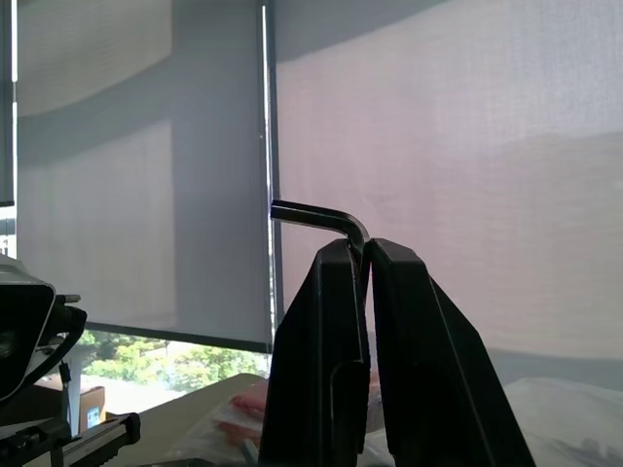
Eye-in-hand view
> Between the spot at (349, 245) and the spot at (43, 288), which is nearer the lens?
spot at (349, 245)
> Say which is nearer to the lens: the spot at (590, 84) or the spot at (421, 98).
spot at (590, 84)
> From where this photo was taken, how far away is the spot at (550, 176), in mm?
626
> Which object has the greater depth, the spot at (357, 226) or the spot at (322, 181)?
spot at (322, 181)
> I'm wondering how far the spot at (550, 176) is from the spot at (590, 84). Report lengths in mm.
151
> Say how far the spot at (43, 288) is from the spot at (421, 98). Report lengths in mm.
708
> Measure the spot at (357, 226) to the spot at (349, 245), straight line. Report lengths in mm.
8
